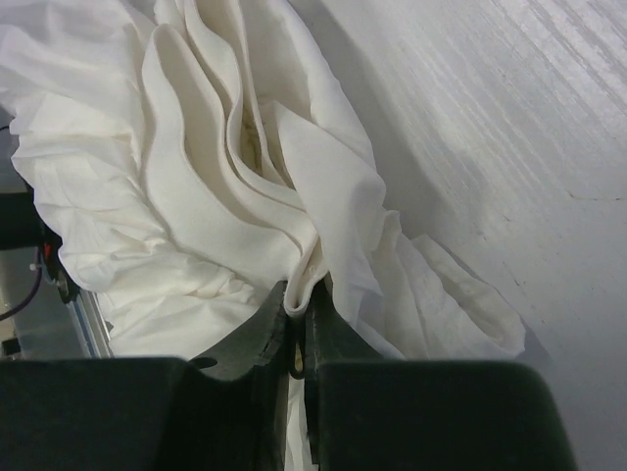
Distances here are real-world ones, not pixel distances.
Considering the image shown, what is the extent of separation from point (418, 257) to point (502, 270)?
0.023 metres

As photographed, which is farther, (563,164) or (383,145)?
(383,145)

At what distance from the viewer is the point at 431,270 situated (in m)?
0.114

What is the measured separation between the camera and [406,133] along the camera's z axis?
0.119 m

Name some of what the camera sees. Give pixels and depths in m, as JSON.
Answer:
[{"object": "cloth", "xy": [302, 295], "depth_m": 0.119}]

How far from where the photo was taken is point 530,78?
9.5 centimetres

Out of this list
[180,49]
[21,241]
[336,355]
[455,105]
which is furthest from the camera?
[21,241]

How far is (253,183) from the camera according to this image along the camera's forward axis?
0.420 ft

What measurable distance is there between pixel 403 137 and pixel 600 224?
57 millimetres

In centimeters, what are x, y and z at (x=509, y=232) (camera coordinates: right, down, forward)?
(5.2, -0.2, 10.3)

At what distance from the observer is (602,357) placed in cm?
9.3

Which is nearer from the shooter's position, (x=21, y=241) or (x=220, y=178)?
(x=220, y=178)

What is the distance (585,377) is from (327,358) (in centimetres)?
6.9

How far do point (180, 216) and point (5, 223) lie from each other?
377 mm

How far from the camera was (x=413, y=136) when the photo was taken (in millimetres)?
117

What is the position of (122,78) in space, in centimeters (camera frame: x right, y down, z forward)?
(-7.3, -6.1, 14.6)

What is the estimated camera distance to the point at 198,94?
13.3 centimetres

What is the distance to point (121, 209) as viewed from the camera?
0.159m
